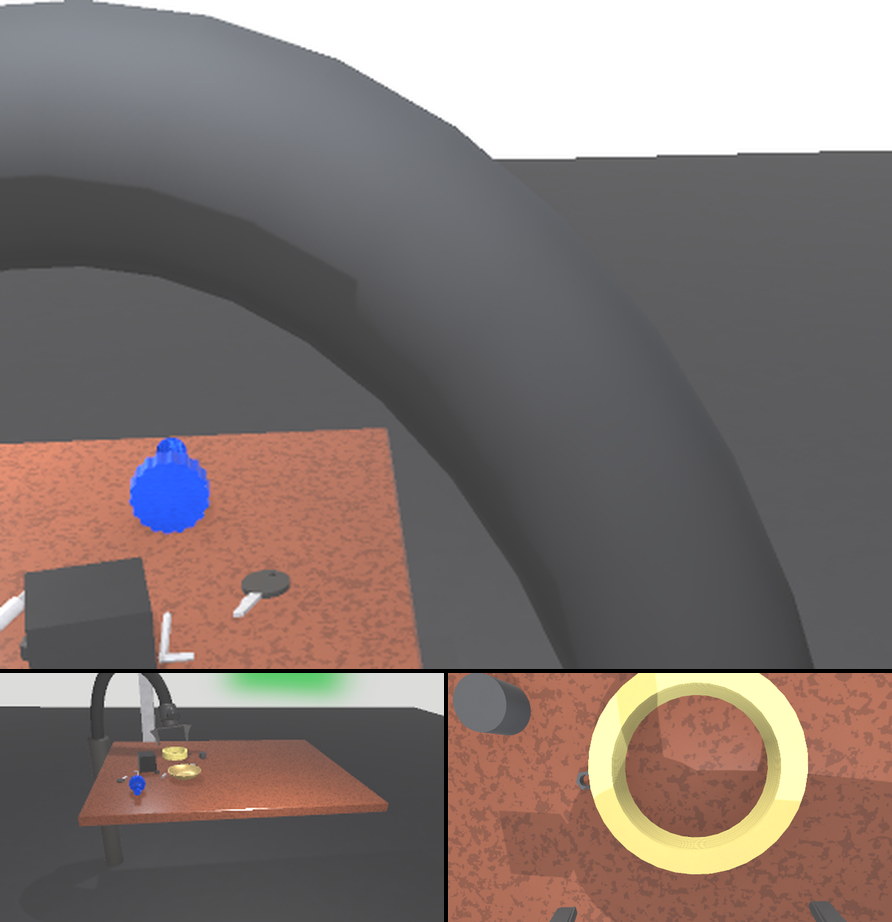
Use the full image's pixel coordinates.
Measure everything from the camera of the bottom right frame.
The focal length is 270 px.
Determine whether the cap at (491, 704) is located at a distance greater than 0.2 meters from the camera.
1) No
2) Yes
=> 1
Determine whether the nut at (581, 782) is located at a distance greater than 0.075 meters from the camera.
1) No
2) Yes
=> 2
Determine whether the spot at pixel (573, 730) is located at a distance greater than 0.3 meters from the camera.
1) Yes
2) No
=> 2
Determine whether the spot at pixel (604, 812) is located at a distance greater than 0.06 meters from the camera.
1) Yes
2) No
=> 1
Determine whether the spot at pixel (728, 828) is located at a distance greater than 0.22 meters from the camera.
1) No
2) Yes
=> 1
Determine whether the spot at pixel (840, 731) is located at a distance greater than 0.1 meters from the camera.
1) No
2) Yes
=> 2
